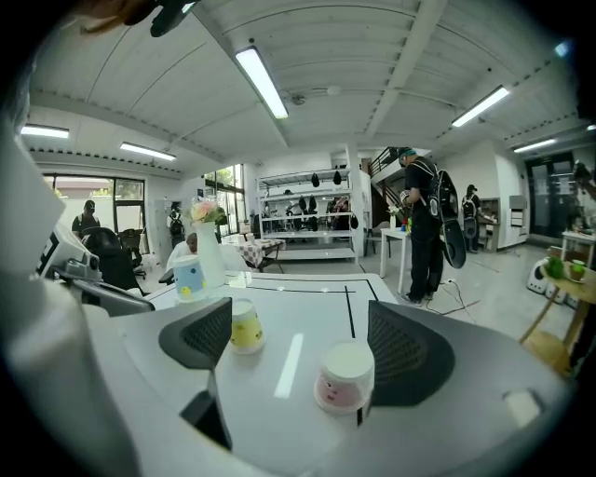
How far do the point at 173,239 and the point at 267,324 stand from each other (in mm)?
4630

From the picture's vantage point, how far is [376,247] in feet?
10.750

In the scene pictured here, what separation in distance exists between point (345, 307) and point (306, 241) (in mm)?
3673

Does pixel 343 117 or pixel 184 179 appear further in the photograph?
pixel 184 179

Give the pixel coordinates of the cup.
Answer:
(345,376)

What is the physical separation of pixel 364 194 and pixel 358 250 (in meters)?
2.555

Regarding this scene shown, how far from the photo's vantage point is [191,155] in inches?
111.85

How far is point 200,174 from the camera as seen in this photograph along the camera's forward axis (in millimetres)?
3719

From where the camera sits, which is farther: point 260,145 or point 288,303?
point 260,145

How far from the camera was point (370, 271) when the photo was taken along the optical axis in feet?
7.181

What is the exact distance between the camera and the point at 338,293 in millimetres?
382

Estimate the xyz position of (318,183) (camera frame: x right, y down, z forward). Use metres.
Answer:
(0.373, -0.933, 2.616)

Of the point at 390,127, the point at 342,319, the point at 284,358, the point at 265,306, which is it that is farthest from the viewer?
the point at 390,127

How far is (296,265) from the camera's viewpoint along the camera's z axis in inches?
112.67

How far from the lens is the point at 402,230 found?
1491mm

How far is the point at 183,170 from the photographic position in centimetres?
363.3

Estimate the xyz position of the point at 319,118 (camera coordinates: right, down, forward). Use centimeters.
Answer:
(41.6, -222.4, 230.4)

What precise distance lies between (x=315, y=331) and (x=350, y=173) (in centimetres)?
322.5
